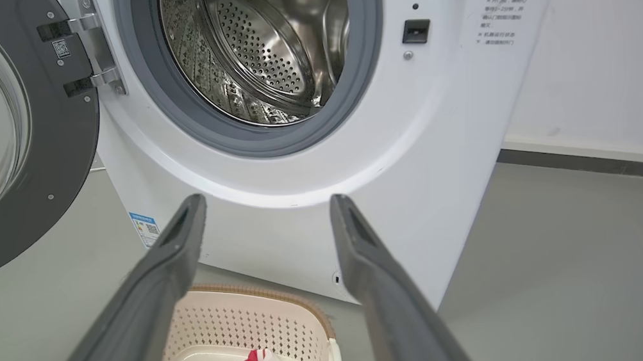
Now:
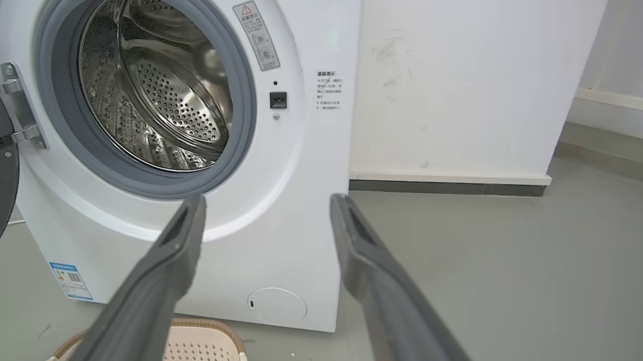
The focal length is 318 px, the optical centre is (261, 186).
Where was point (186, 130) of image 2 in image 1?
[266, 80]
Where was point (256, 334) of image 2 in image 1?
[339, 311]
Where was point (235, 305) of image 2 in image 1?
[319, 279]
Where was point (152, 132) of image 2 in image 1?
[231, 82]
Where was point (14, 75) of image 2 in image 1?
[92, 8]
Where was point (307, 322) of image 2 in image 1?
hidden
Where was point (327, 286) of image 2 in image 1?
[434, 273]
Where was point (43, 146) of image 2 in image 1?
[123, 92]
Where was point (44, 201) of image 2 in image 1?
[124, 152]
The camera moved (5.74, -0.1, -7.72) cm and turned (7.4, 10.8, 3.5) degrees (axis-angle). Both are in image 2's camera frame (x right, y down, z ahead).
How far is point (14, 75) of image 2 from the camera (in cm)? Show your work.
Match in image 1: (92, 8)
Lens distortion: small
With the camera's turn undone = (92, 8) rotated by (-7.4, -10.8, -3.5) degrees = (9, 53)
Parallax in y = 53 - 75 = -22 px
Pixels from centre = 53 - 186 = -133 px
Depth = (focal length * move down - pixels from centre * move ahead) / parallax = (318 * (-0.1) - (-133) * (-7.72)) / (-22) = (-31.8 - 1026.76) / (-22) = -1058.56 / (-22) = 48.1 cm
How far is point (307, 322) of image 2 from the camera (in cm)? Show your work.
Match in image 1: hidden, so can't triangulate
Estimated depth: about 61.9 cm
